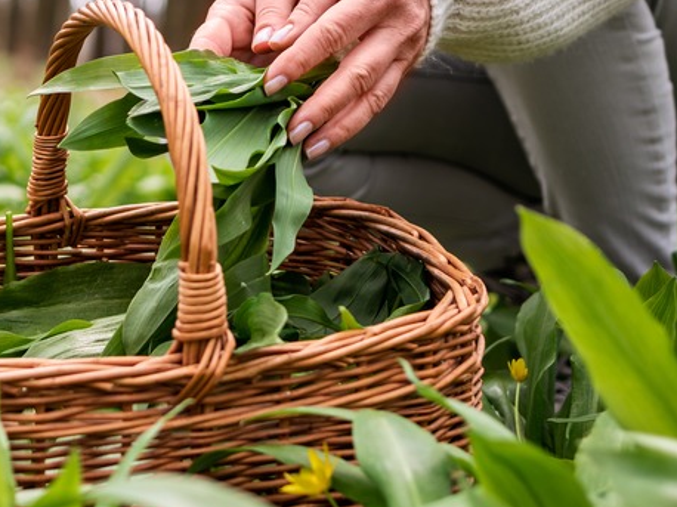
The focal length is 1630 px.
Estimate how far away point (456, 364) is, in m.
0.931
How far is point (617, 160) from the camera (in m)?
1.423
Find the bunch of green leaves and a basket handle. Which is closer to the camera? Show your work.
Bunch of green leaves: at (240, 207), depth ~ 99.7 cm
Basket handle: at (189, 179), depth ~ 84.9 cm
Comparison: 84.9 < 99.7
Closer to the camera: basket handle
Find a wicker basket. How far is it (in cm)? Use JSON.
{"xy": [133, 385], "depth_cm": 84.6}
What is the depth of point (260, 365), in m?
0.862
